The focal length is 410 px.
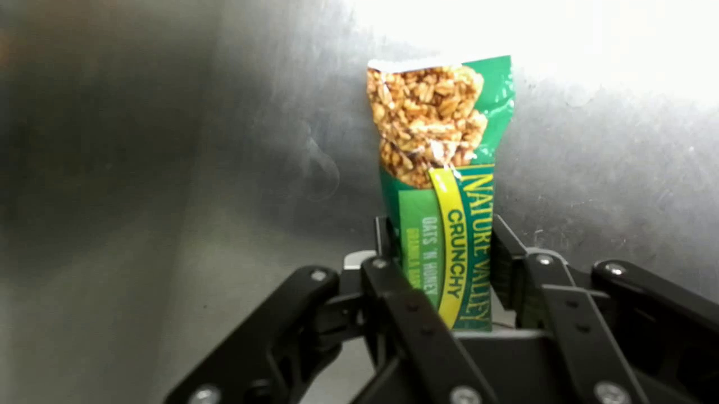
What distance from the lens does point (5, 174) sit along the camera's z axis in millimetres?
189

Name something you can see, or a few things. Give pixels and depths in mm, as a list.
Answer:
- packet (438,186): 141 mm

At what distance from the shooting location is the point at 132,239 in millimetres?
201

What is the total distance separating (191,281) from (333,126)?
0.108m

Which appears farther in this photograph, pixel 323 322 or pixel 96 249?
pixel 96 249

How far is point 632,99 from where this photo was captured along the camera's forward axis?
0.191 m

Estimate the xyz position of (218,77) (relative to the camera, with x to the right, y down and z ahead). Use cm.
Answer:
(-6.3, -5.3, 18.0)

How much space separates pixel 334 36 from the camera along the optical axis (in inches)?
6.97

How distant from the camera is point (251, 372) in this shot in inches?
3.30

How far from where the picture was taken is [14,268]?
20.3 cm

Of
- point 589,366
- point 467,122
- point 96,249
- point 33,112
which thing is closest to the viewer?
point 589,366

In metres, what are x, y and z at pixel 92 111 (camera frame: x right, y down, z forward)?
(-0.120, -0.038, 0.182)

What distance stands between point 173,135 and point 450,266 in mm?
135

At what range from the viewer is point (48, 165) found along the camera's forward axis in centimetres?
18.9

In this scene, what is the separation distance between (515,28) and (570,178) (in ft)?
0.253

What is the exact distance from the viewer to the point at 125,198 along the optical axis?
195mm

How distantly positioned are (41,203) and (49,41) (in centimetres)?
7.4

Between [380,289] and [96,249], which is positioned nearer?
[380,289]
